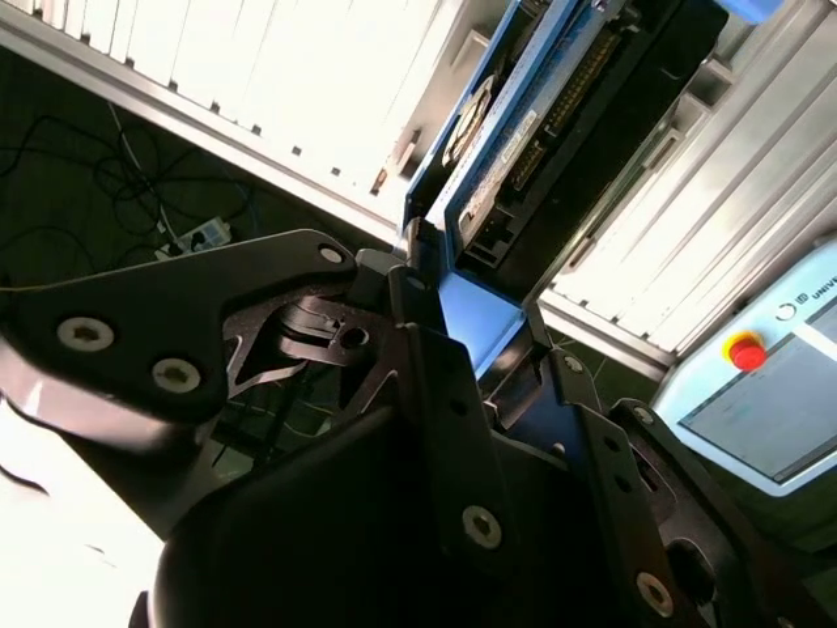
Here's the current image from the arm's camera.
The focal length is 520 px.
Between the disk and the red button, which is further from where the shot was taken? -> the red button
is the red button thinner than 20 mm across
Write 1 for yes and 0 for no. -> 0
I need the actual distance from the red button near (746, 351) to the disk near (549, 118), not the on-screen one. -> 462 mm
